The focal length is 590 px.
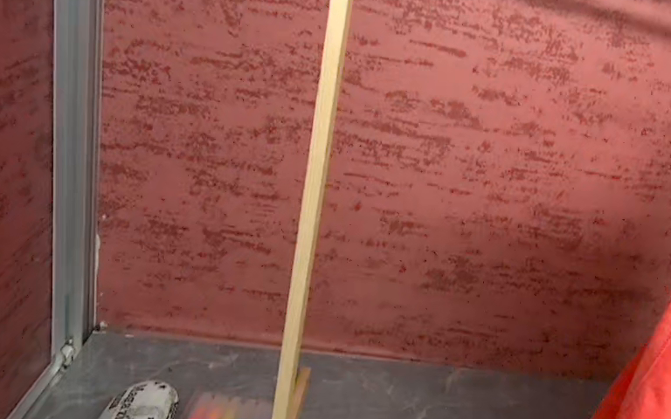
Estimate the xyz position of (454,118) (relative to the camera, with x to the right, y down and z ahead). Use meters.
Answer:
(0.139, -0.099, 0.663)

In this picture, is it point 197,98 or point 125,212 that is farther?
point 125,212

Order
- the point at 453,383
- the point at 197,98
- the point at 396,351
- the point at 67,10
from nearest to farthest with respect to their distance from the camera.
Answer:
the point at 67,10 < the point at 197,98 < the point at 453,383 < the point at 396,351

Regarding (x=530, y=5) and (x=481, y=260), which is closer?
(x=530, y=5)

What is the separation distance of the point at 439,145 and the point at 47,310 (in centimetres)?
46.9

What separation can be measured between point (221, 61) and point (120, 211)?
0.210 m

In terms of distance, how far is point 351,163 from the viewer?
0.702 meters

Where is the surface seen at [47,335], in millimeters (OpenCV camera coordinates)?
(-308, 127, 783)

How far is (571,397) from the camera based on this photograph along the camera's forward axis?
744mm

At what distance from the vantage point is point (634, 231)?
27.40 inches

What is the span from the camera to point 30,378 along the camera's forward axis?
76.5 cm

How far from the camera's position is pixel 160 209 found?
2.474 ft

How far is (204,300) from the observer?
31.51 inches

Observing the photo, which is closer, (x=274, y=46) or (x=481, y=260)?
(x=274, y=46)

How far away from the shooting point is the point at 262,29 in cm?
65.1

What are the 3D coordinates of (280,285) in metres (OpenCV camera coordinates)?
(-0.059, 0.084, 0.783)

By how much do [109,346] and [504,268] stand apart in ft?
1.519

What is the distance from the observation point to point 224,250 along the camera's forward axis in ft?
2.525

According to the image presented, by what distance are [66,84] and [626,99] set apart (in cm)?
60.0

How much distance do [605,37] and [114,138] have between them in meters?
0.557

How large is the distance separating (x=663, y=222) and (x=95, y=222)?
0.682m

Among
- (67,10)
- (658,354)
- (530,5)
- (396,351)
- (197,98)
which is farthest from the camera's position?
(396,351)

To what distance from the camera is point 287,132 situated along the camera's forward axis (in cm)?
69.7
